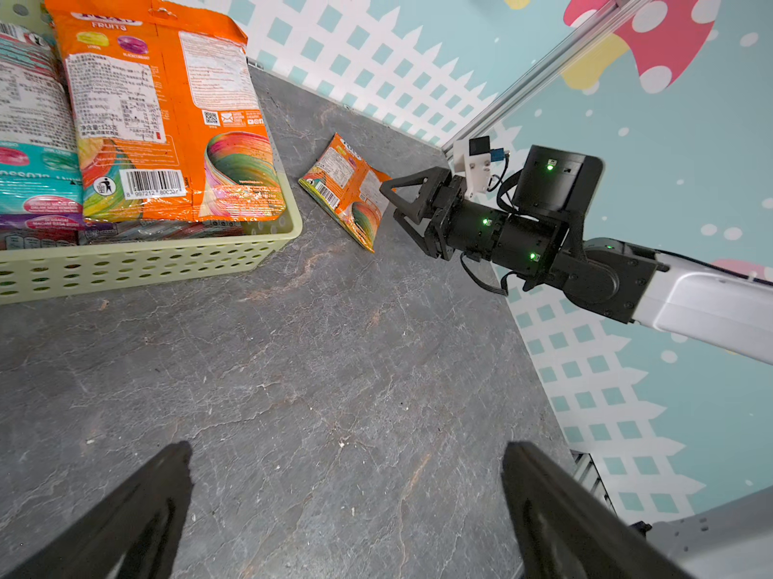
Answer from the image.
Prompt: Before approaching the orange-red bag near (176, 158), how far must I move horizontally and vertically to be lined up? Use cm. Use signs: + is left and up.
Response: +11.9, +5.7

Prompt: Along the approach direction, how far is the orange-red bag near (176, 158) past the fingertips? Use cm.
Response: 18.2

